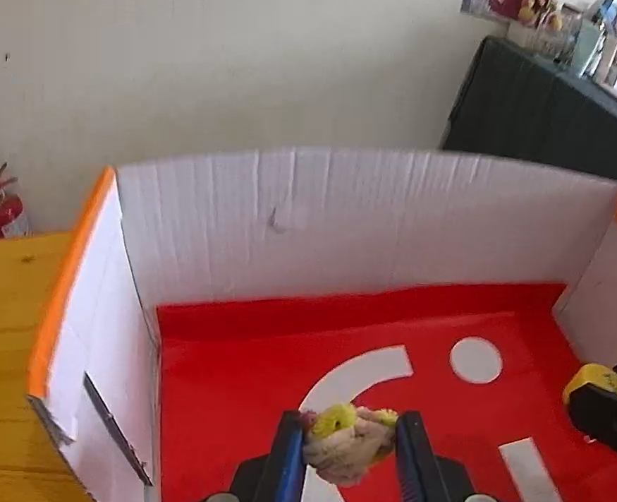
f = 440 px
<question>Find the real distance, not the image one, between the surface at (369, 280) and the surface at (20, 479). Measure in inches.</question>
<answer>That's roughly 8.7 inches.</answer>
<question>Find the real distance, not the image one, between the surface at (253, 455) and the surface at (126, 435). Measure in inches.</question>
<answer>That's roughly 2.5 inches.</answer>
<question>Find the real distance, not the image one, between the surface at (275, 157) and the surface at (579, 284). Measure in inches.</question>
<answer>That's roughly 8.6 inches.</answer>
<question>Where along the depth axis is the surface at (369, 280), counting from the camera, in inches?</question>
<answer>9.3 inches from the camera.</answer>
<question>Which is closer to the camera if you compare the surface at (579, 284) and the surface at (253, 455)?</question>
<answer>The nearer one is the surface at (253, 455).</answer>
<question>How far back from the lens is the surface at (275, 157), in inches?</question>
<answer>Close to 7.4 inches.</answer>
<question>Of the two, the surface at (329, 259) and the surface at (126, 435), which one is farther back?</question>
<answer>Looks like the surface at (329, 259).</answer>
<question>From the camera, how far is the surface at (20, 479), in inches?</question>
<answer>About 6.5 inches.</answer>
